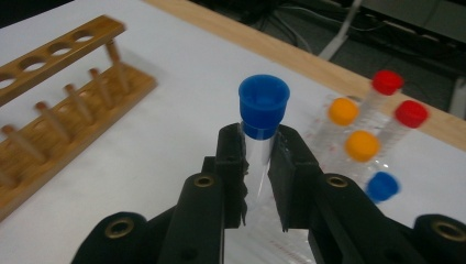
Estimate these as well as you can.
The red screw cap at (387,80) has a width of 2 cm.
Of the pair the blue-capped test tube at (264,90) and the red screw cap at (387,80), the one farther out is the red screw cap.
The wooden test-tube rack appears at a camera distance of 22 cm.
Between the red screw cap at (387,80) and the blue-capped test tube at (264,90), the distance is 17 cm.
